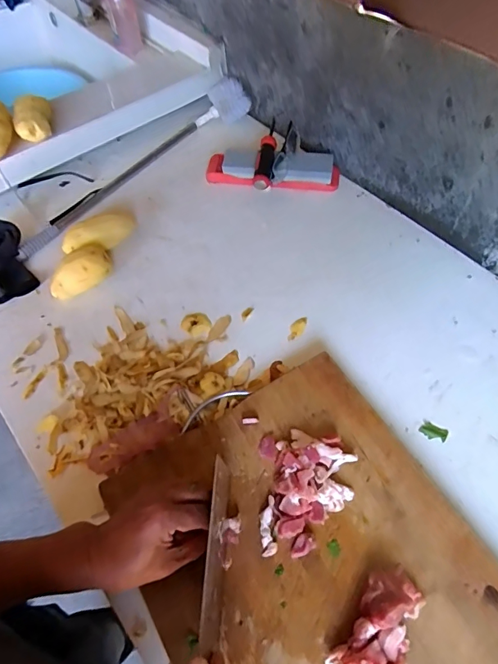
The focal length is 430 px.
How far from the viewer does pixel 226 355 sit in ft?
2.013

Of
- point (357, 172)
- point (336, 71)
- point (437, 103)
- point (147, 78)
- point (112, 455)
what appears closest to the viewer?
point (112, 455)

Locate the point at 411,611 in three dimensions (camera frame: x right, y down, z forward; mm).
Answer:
(160, 275, 426)

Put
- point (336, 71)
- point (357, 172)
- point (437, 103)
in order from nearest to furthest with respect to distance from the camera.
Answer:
point (437, 103) < point (336, 71) < point (357, 172)

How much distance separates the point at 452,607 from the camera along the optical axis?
0.437 meters

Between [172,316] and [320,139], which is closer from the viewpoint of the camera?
[172,316]

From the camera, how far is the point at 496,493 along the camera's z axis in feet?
1.662

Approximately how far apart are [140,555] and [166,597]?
0.277 feet

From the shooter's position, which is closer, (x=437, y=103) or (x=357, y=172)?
(x=437, y=103)

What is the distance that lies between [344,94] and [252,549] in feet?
2.259

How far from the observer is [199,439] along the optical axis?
1.743 ft

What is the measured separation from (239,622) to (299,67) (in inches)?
32.15

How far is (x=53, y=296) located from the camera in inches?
26.08

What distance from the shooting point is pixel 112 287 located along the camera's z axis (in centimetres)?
68.6

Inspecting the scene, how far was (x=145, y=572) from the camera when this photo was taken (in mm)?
402

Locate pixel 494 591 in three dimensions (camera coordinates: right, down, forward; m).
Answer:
(0.250, 0.264, 0.441)

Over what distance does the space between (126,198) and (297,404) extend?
518mm

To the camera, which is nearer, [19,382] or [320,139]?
[19,382]

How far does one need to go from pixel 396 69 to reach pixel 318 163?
19.2 cm

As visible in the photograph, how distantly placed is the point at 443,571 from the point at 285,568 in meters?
0.164

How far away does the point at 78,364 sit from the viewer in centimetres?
61.5

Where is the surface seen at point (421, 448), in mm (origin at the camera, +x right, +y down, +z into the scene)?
(216, 145, 542)

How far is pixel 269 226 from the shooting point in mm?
741
